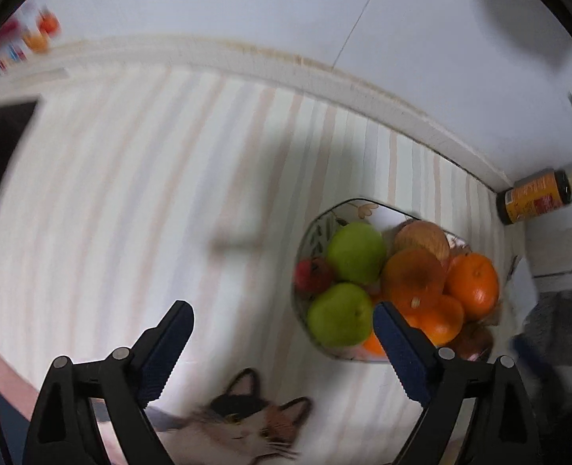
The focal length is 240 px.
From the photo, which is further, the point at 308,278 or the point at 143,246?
the point at 143,246

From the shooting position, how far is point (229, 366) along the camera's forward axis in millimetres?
202

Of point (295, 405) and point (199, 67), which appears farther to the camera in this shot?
point (199, 67)

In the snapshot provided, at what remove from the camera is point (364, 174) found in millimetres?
274

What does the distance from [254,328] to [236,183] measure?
14.3cm

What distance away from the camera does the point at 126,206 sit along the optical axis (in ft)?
0.682

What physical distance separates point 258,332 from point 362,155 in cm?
23.3

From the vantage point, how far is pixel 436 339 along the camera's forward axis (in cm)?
19.3

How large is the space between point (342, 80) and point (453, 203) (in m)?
0.239

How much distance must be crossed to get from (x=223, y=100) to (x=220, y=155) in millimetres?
79

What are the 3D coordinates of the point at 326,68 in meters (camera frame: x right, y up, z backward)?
(0.049, 0.198, -0.243)

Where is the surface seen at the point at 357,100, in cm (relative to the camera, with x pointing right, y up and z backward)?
(9.3, 17.1, -27.2)

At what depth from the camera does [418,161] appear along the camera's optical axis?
11.88 inches

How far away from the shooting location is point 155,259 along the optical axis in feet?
0.677

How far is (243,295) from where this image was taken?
0.219 m

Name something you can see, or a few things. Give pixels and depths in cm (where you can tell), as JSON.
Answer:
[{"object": "fruit plate", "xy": [322, 223], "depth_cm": 22.2}, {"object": "bottle", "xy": [538, 201]}, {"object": "striped cloth", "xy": [162, 187], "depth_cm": 22.0}]

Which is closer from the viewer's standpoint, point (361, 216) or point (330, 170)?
point (361, 216)

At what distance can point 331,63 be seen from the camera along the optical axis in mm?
238
